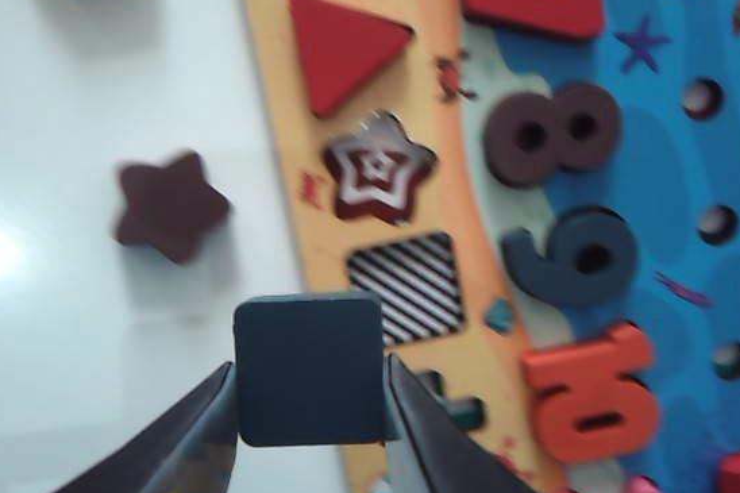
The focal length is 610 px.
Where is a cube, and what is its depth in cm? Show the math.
Position in the image: (308, 370)
Endpoints: (307, 293), (315, 444)
Apparent size = sqrt((315 - 307)**2 + (444 - 293)**2) = 151 px
Physical size ~ 3.3 cm
Distance = focal length * physical size / apparent size = 610 * 3.3 / 151 = 13.3 cm
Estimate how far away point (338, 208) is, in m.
0.189
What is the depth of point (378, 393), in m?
0.134
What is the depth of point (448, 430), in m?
0.102
